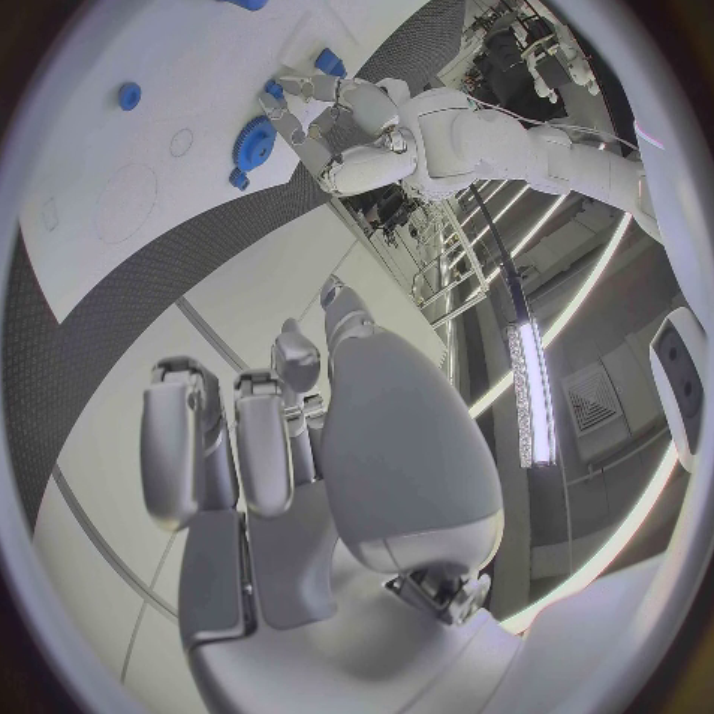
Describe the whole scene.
A grey robotic hand fills the foreground of a round, wide-angle view. Beyond it, a white robotic arm reaches over a white surface with several blue parts, including a toothed gear, and some faint outlines drawn on it. To the right are bright strip lights, a ceiling vent and metal framing.
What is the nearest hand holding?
Nothing; it looks empty.
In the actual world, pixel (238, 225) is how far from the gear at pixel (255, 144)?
About 15.9 centimetres apart.
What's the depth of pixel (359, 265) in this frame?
Maybe 115.3 centimetres.
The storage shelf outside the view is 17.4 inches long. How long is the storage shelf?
The storage shelf is 17.4 inches long.
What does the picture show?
A fisheye view from a robot's wrist shows its grey hand in front, with another white robotic hand reaching toward blue parts on a white table.
